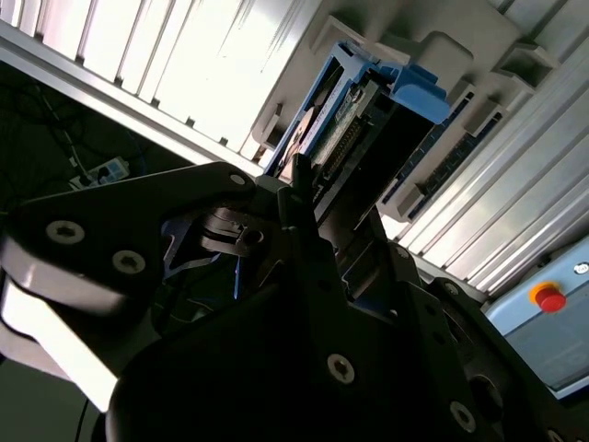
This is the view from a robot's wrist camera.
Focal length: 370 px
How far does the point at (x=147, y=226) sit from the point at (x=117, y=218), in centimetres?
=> 0.6 cm
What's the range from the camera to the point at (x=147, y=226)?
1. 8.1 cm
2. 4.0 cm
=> 1
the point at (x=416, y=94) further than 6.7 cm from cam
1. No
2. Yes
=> 2
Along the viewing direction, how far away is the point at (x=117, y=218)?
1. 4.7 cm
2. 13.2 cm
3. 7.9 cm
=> 3
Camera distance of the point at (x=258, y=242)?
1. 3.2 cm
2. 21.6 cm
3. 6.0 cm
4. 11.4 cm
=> 4
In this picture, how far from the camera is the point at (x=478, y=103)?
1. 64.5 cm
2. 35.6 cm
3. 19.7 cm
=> 2
